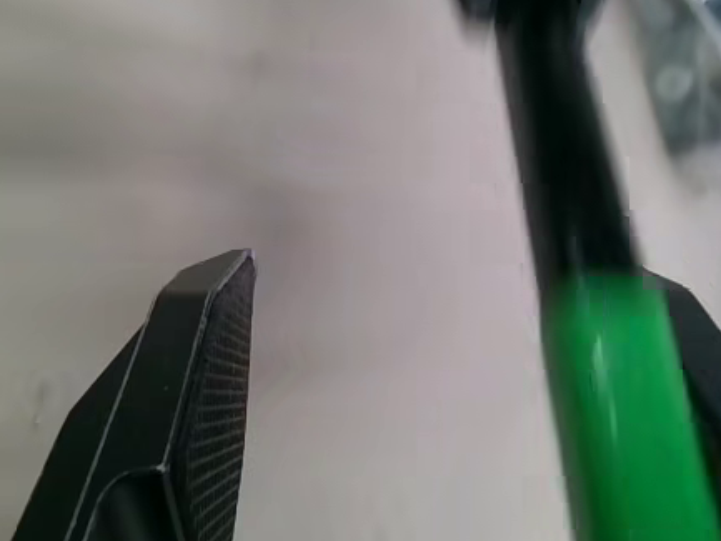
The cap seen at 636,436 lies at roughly 6 cm from the camera.
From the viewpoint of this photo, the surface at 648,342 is 6 cm away.
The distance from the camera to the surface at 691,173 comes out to 47 cm.
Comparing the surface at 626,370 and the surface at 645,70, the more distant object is the surface at 645,70.
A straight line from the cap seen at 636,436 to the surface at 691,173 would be 46 cm long.
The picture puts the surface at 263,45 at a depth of 20 cm.
